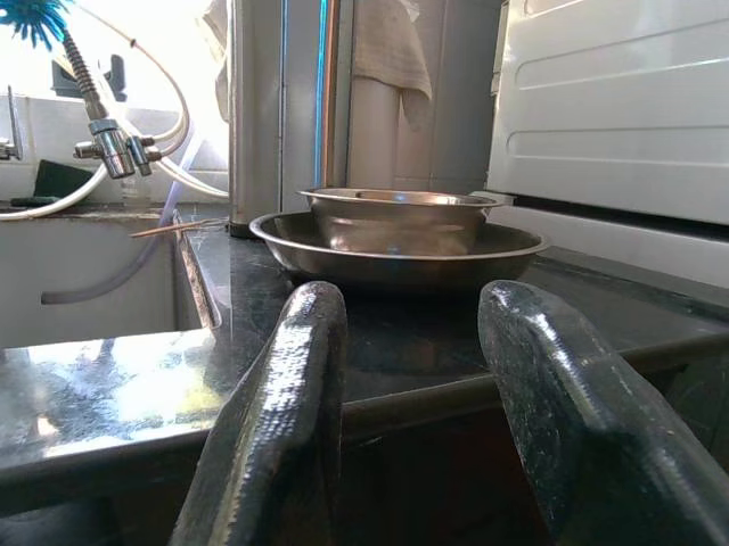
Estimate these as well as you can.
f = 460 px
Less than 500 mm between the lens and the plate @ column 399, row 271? Yes
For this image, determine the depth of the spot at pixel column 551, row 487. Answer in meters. 0.070 m
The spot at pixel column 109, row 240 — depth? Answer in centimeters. 55.2 cm
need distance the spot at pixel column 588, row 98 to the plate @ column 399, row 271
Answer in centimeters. 39.7 cm
